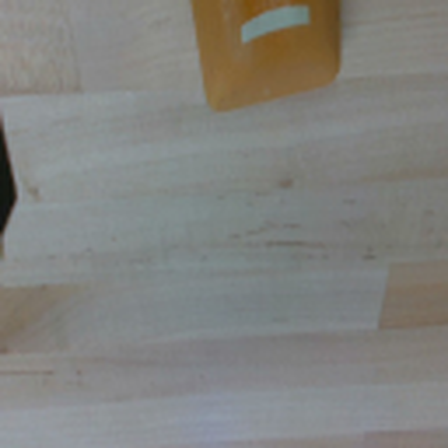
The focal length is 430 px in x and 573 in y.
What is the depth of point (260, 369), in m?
0.240
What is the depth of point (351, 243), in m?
0.201
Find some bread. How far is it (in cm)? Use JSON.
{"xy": [267, 47], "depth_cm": 13.3}
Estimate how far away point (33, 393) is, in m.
0.243
